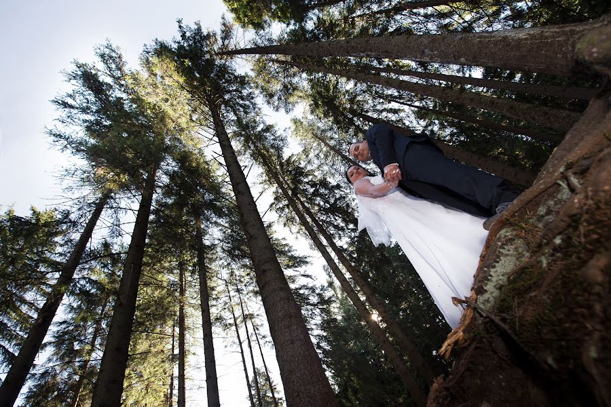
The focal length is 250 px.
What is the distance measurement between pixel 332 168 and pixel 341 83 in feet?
13.9

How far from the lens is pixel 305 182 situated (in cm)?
1292

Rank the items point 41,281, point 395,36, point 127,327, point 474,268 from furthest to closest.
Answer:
point 41,281, point 127,327, point 395,36, point 474,268

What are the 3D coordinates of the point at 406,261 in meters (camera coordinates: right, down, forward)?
(5.10, 2.92, 12.61)

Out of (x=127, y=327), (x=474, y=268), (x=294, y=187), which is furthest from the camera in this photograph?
(x=294, y=187)

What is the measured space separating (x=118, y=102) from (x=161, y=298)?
26.3 ft

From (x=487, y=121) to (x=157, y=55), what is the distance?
1134 cm

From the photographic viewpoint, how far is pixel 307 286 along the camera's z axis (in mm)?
13195

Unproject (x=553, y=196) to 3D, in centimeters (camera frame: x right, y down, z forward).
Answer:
(103, -3, 104)

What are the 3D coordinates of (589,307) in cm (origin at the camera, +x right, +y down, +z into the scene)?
(64, 23, 56)

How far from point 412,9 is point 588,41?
299 inches

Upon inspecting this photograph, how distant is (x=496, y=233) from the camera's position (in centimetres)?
128

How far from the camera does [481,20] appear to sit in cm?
725

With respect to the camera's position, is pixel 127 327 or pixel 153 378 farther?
pixel 153 378

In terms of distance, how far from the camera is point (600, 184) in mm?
707

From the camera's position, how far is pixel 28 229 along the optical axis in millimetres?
6789

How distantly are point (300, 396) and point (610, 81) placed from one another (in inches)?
132

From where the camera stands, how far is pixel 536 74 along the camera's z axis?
22.9 feet

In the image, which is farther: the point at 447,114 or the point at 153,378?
the point at 153,378

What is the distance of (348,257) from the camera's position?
1189cm

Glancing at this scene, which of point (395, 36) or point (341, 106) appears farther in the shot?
point (341, 106)

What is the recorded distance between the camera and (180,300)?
1133 cm

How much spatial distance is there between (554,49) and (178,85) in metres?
10.3
